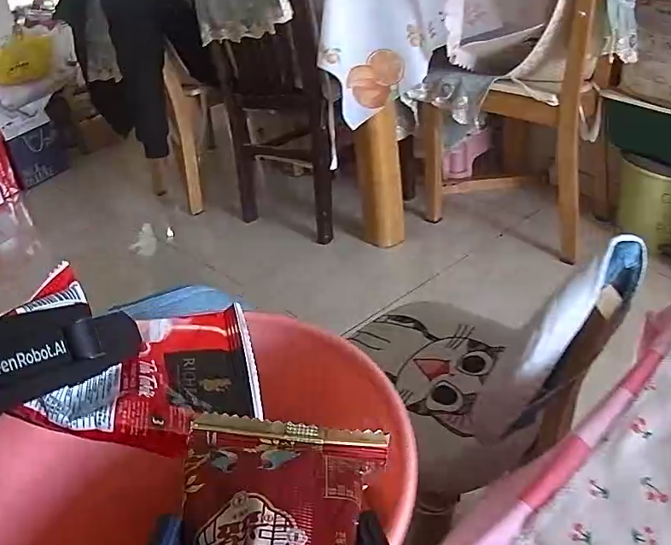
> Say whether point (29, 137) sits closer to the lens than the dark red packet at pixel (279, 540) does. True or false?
false
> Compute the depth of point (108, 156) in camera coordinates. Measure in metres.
2.72
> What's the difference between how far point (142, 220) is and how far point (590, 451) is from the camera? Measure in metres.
1.56
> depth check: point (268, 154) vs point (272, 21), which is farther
point (268, 154)
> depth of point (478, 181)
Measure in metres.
1.66
